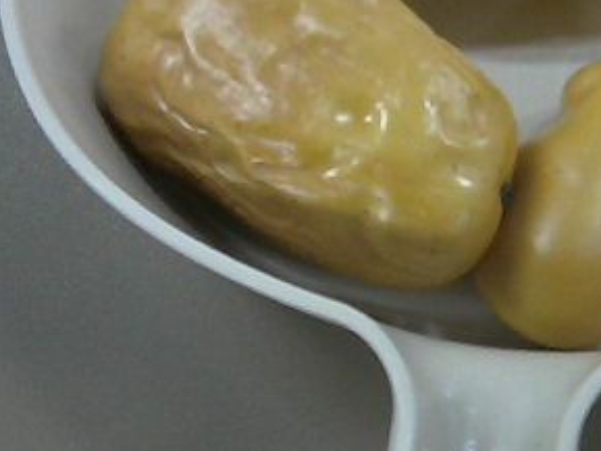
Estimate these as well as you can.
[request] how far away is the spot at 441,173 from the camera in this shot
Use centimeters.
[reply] 18.1 centimetres.
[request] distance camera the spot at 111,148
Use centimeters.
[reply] 20.6 centimetres.
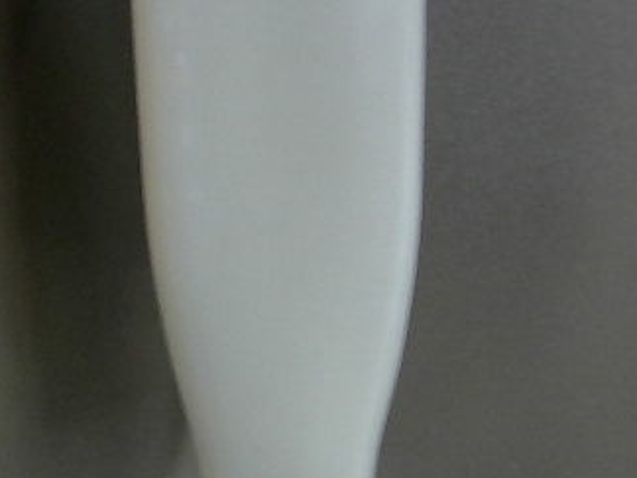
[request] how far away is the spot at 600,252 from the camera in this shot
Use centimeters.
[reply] 19.5 centimetres.
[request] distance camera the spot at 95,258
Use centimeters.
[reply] 17.6 centimetres.
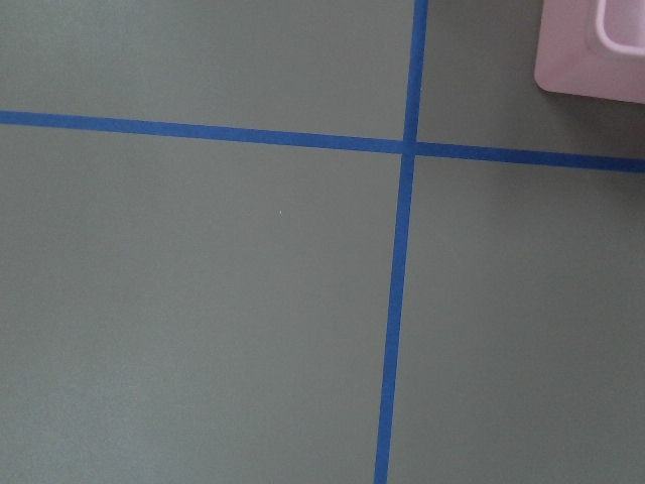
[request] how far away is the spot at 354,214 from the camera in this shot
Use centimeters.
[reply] 34.3 centimetres.
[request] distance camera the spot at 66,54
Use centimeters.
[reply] 34.2 centimetres.
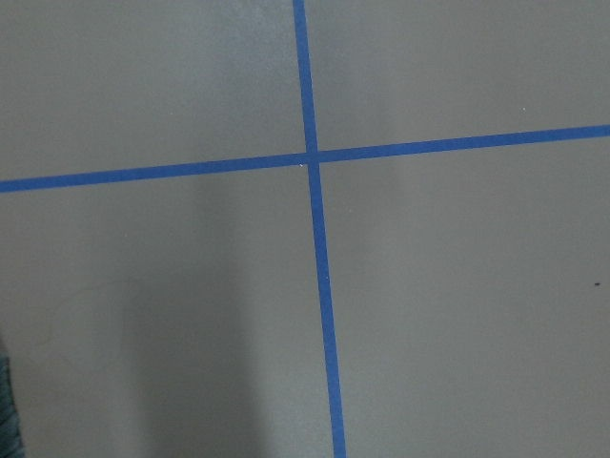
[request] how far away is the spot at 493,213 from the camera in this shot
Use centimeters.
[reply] 37.1 centimetres.
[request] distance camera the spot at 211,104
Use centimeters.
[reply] 37.1 centimetres.
